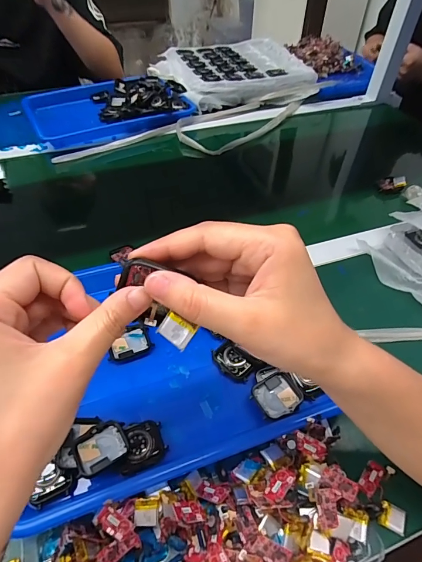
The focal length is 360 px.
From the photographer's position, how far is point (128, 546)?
265 mm

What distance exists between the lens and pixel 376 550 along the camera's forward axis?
10.85 inches

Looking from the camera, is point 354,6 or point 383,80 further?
point 354,6

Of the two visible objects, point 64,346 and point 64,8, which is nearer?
point 64,346

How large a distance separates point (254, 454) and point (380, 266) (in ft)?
0.97

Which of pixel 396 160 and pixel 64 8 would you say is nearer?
pixel 64 8

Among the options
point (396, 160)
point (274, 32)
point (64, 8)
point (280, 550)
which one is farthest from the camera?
point (274, 32)

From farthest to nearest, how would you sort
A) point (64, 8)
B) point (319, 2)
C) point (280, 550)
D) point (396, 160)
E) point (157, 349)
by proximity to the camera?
point (319, 2) > point (396, 160) > point (64, 8) > point (157, 349) > point (280, 550)

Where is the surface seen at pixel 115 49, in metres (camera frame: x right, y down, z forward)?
(-0.246, -0.594, 0.911)

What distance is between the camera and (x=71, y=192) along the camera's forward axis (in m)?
1.03

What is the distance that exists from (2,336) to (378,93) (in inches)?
36.77

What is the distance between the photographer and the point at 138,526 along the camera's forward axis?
27.4 centimetres

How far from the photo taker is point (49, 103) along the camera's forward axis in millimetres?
802

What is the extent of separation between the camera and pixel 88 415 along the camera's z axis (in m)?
0.32

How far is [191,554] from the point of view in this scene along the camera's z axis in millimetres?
261

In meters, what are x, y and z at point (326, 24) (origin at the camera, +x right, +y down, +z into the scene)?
(0.462, -1.028, 1.425)

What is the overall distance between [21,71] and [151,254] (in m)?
1.08

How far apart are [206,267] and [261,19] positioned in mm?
1902

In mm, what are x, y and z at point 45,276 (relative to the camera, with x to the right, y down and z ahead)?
(-81, -2, 173)

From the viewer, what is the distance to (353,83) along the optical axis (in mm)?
914

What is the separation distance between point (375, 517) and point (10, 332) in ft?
1.01

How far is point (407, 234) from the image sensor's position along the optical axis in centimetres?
49.0
